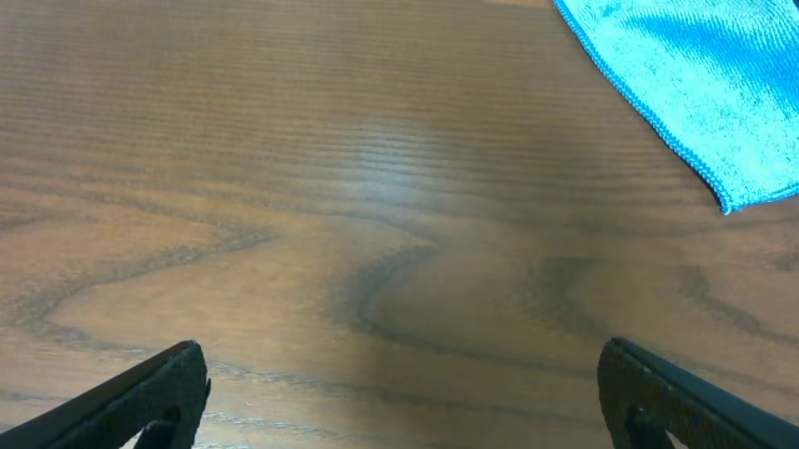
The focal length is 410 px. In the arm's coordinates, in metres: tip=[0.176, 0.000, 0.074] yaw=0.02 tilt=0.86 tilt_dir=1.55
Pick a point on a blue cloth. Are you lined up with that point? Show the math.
Blue cloth: at (697, 56)
Going straight down, the gripper lands at: (385, 388)
Gap right in the image ≈ 0.192 m
Gap up in the image ≈ 0.193 m
Image right, in the arm's axes = (cos(yaw), sin(yaw)) = (cos(0.02), sin(0.02)) = (1.000, 0.020)
Image up, in the arm's axes = (-sin(yaw), cos(yaw)) = (-0.020, 1.000)
Move = gap right * image right + gap up * image up = 0.192 * (1.000, 0.020) + 0.193 * (-0.020, 1.000) = (0.188, 0.197) m
Target = tip + move = (0.176, 0.000) + (0.188, 0.197) = (0.364, 0.197) m
Distance to move = sqrt(0.188^2 + 0.197^2) = 0.272 m
Lined up (within 0.02 m)? 0.272 >= 0.02, so no
